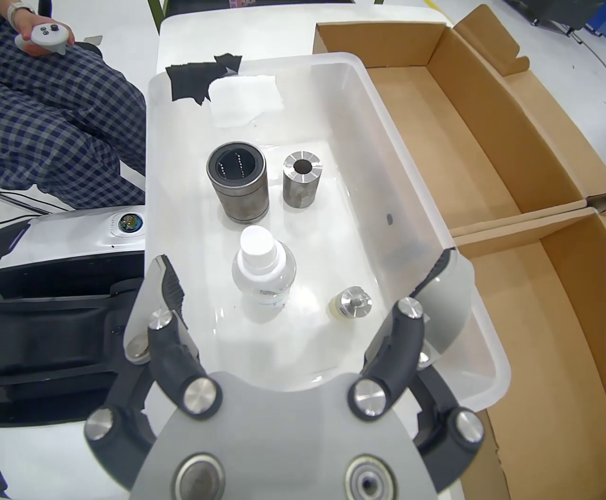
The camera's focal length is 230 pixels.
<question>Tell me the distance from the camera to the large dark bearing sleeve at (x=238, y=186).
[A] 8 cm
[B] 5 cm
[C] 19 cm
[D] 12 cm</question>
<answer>C</answer>
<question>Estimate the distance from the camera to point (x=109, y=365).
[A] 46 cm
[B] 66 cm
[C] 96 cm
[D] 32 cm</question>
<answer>A</answer>
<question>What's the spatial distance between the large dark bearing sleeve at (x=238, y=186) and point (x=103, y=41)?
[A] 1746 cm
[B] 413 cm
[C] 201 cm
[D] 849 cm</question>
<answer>C</answer>
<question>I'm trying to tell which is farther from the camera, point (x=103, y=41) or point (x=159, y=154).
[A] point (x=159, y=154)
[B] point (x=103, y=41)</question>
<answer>B</answer>
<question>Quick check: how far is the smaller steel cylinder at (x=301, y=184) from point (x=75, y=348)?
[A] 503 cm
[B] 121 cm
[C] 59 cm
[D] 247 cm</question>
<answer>C</answer>
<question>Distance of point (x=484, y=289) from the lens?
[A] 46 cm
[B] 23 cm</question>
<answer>B</answer>
